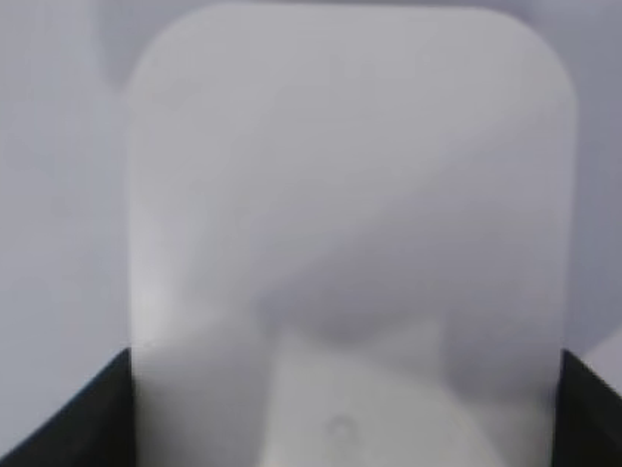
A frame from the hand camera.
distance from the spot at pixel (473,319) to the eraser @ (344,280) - 19 mm
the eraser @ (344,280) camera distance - 102 mm
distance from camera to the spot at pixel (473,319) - 102 mm
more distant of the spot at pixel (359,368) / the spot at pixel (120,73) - The spot at pixel (120,73)
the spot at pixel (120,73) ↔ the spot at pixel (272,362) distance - 58 mm
